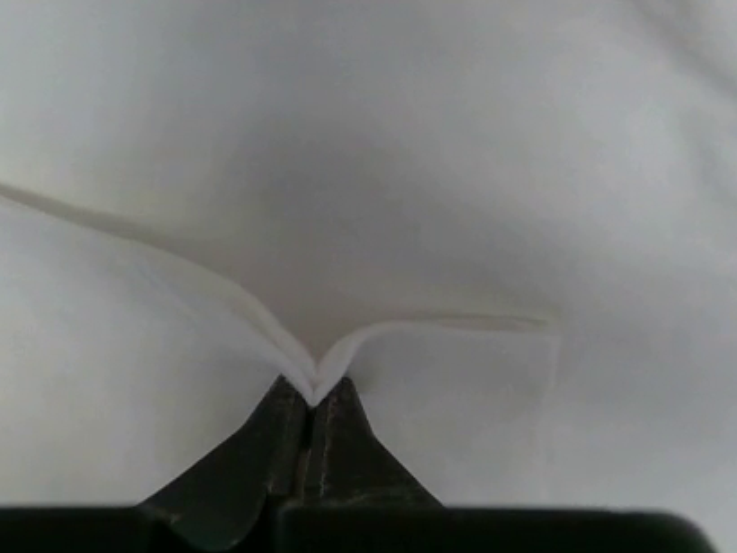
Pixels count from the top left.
<question>In this picture, how far from the camera is the surface at (281, 162)?
A) 2.1 centimeters
B) 7.2 centimeters
C) 13.5 centimeters
D) 3.9 centimeters</question>
<answer>C)</answer>
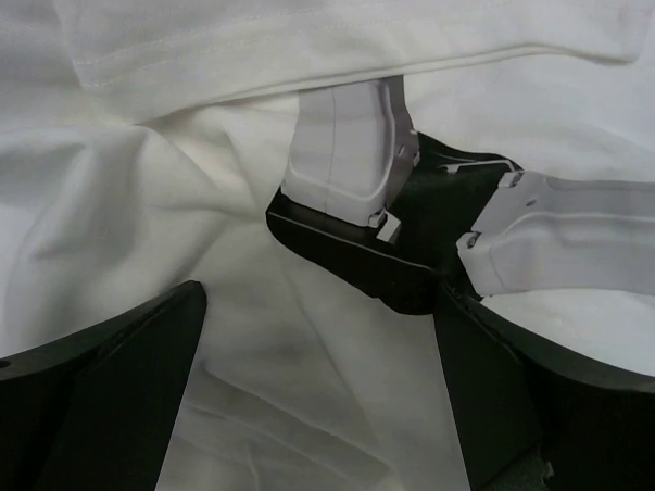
<question>In this picture, how far from the camera is the surface at (105, 476)?
A) 19.9 centimeters
B) 13.3 centimeters
C) 8.8 centimeters
D) 29.9 centimeters</question>
<answer>C)</answer>
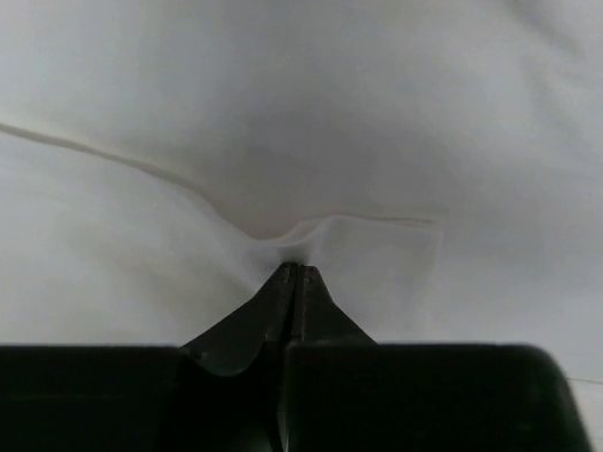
<question>In this picture, how far from the camera is the surface at (15, 21)?
A) 5.6 centimeters
B) 11.5 centimeters
C) 1.3 centimeters
D) 2.7 centimeters</question>
<answer>B)</answer>
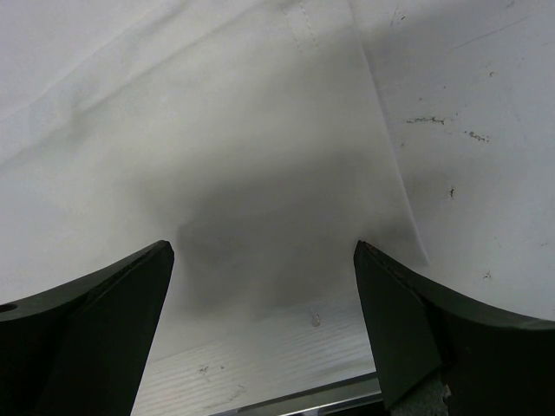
<question>In this picture, how far from the camera is the surface at (238, 276)?
A) 28.7 centimeters
B) 17.1 centimeters</question>
<answer>B)</answer>
